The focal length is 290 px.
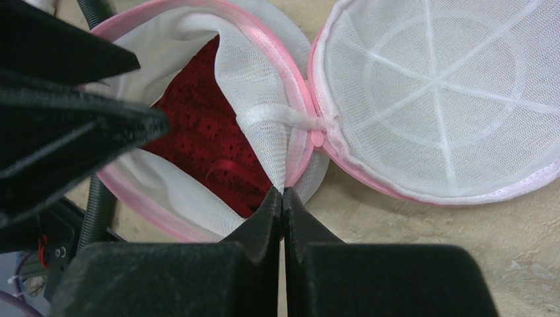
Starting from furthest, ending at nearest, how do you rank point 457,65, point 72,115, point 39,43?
point 457,65 > point 39,43 > point 72,115

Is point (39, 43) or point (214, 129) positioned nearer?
point (39, 43)

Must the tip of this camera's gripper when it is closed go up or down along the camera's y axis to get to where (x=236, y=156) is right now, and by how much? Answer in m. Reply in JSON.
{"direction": "up", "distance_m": 0.020}

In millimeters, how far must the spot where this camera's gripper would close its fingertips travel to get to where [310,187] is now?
31

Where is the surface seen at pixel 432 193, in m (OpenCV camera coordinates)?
(0.087, 0.018, 0.170)

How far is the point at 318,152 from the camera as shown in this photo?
17.2cm

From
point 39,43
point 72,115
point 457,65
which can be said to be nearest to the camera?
point 72,115

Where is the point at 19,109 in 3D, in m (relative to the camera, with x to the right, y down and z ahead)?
(-0.103, -0.021, 0.109)

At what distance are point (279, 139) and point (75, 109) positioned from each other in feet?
0.294

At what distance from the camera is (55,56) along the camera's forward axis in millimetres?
161

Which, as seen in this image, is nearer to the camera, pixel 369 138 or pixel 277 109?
pixel 277 109

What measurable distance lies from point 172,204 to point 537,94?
22.8cm

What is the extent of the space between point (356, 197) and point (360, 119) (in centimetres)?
6.0

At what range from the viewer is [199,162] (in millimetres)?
205

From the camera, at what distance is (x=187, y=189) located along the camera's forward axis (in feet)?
0.611

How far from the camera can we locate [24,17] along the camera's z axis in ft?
0.471

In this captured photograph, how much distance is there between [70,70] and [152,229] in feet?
0.613

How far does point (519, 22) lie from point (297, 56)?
0.432 feet

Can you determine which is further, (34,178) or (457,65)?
(457,65)

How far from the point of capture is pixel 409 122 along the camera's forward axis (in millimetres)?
188

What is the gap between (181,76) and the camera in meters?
0.210

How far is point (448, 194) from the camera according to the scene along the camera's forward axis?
0.565 feet

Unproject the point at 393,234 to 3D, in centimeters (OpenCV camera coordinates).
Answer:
(7.3, 4.8, 19.3)

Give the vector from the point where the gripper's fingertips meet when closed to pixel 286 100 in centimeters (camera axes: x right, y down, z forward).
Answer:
(0.2, -5.0, 0.8)

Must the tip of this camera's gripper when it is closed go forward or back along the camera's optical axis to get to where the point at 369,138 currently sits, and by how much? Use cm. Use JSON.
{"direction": "forward", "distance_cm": 2.4}

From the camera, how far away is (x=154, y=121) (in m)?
0.149

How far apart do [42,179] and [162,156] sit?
0.263 feet
